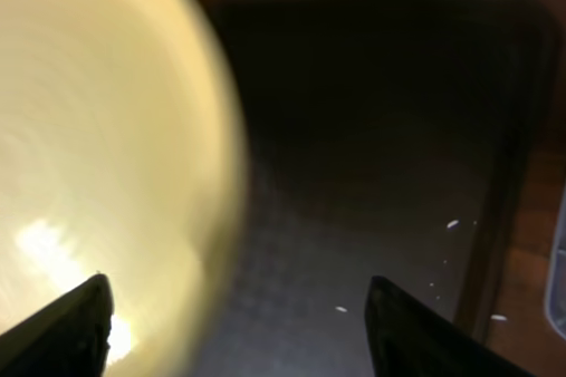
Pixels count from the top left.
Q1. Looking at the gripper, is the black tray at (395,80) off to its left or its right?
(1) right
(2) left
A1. 1

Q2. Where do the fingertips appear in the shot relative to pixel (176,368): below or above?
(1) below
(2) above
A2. 2

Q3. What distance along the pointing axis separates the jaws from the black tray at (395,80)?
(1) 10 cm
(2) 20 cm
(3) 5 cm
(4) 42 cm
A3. 2

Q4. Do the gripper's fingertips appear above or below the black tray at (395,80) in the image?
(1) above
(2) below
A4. 2

